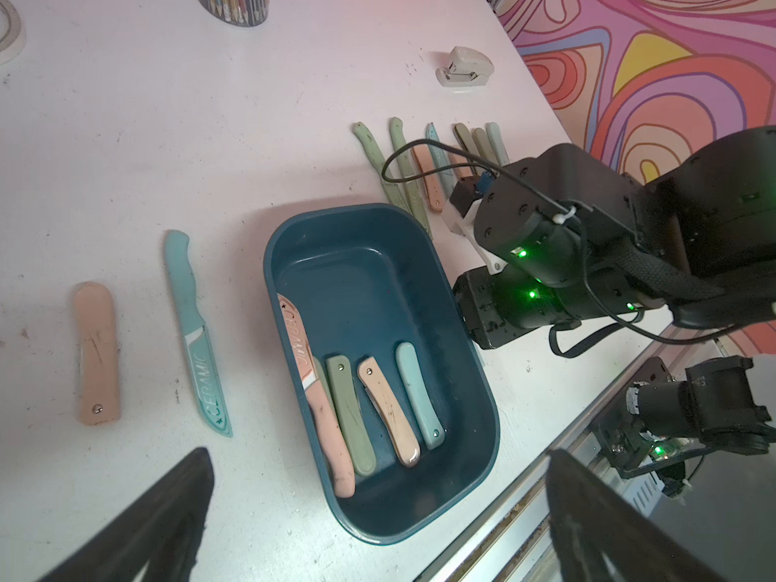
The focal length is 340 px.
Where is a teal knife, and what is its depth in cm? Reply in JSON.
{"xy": [195, 331], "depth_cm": 27.5}
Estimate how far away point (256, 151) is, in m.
0.358
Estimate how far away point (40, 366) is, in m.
0.233
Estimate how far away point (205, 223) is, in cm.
31.1
